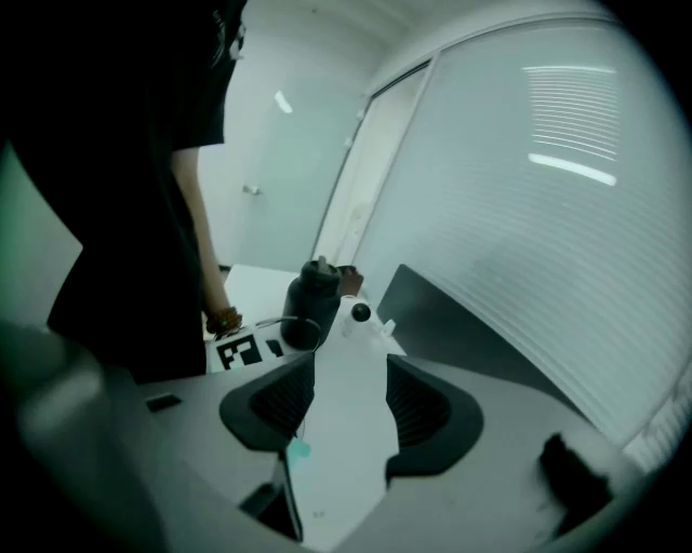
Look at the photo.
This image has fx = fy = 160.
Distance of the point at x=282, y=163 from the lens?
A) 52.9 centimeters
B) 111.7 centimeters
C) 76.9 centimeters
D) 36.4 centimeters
B
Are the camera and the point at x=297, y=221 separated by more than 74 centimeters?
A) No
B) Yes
B
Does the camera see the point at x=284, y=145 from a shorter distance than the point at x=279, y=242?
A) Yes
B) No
A
